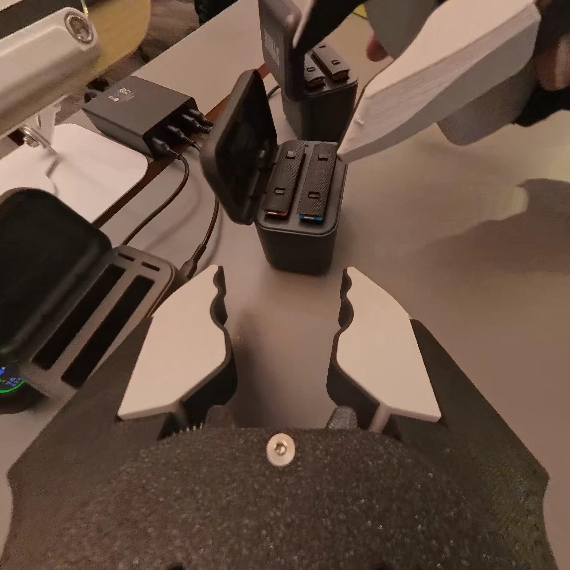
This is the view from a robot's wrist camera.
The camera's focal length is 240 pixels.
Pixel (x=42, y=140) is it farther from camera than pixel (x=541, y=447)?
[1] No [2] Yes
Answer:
2
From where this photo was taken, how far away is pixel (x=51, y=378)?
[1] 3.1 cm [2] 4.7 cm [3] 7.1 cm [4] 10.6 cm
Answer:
4
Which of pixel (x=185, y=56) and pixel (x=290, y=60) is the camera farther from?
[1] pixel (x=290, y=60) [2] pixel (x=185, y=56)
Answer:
2
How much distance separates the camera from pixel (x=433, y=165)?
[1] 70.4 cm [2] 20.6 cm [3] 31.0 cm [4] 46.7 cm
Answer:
2
